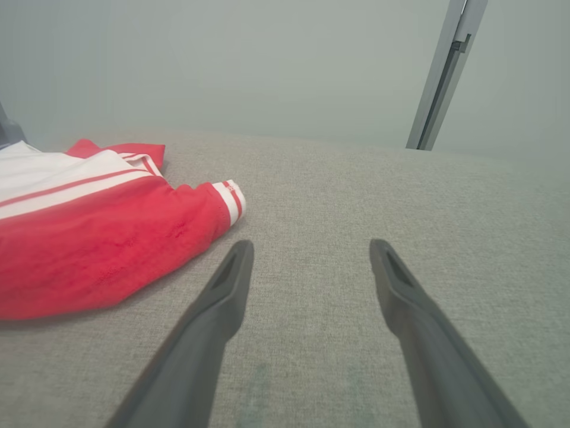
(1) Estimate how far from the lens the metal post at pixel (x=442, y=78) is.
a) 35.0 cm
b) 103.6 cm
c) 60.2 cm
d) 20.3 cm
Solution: c)
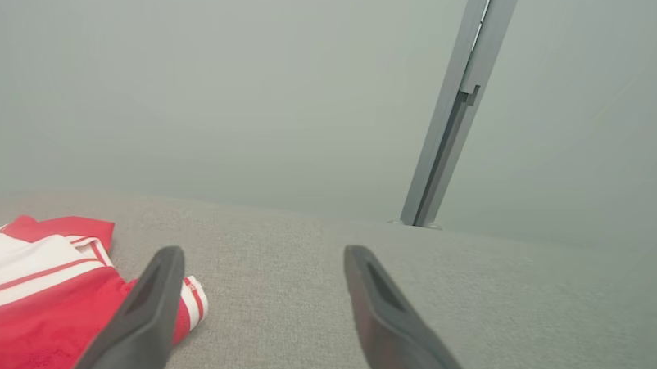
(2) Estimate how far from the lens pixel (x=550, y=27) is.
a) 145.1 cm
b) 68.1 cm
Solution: b)
